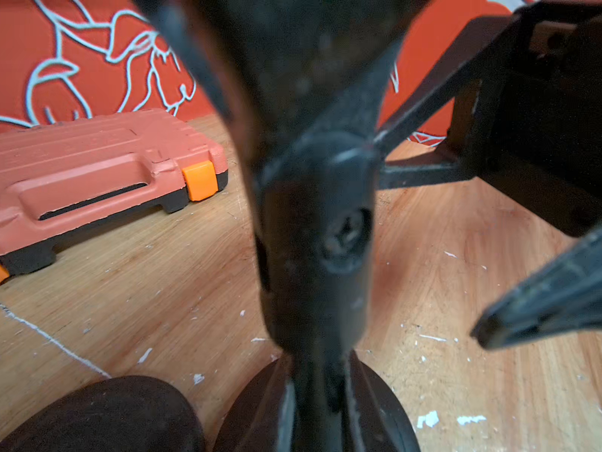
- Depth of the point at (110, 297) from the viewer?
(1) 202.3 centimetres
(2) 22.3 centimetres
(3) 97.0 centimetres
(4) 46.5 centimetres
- 2
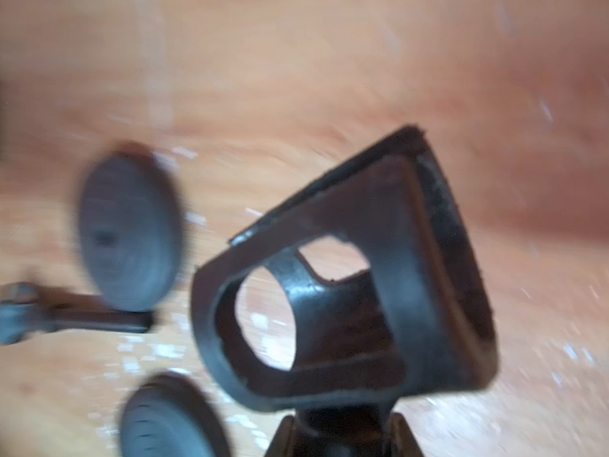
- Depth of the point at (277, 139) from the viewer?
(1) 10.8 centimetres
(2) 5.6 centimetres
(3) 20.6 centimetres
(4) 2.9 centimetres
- 3
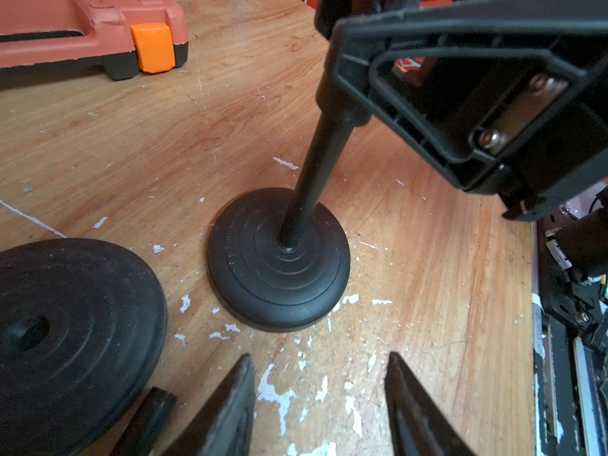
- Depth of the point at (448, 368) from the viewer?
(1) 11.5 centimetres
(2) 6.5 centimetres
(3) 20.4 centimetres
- 3
